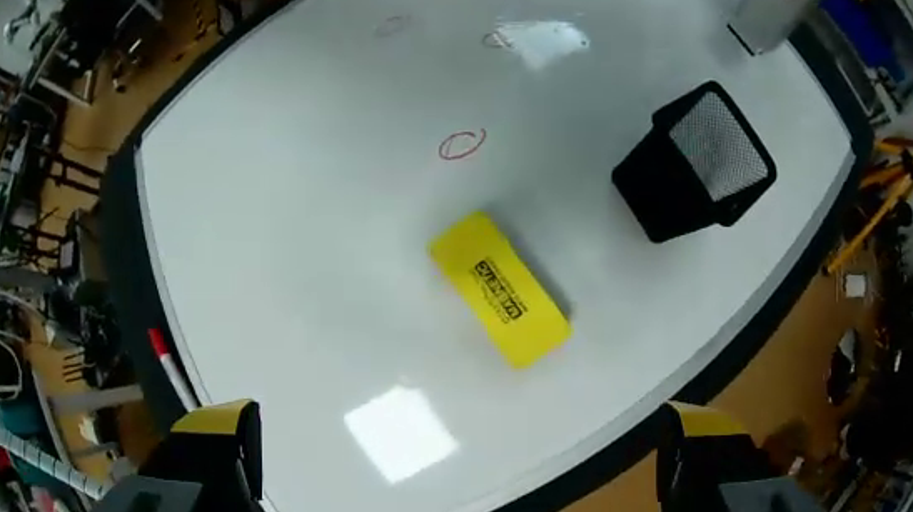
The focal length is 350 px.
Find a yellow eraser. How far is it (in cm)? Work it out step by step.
Location: (526, 324)
Opposite edges: (453, 227), (546, 353)
Size in pixels = √((546 - 453)² + (353 - 227)²) = 157 px
Actual size ≈ 10.8 cm
Depth = focal length × actual size / size in pixels = 350 × 10.8 / 157 = 24.1 cm
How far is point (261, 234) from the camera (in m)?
0.285
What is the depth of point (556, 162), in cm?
27.0
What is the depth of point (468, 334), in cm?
25.9
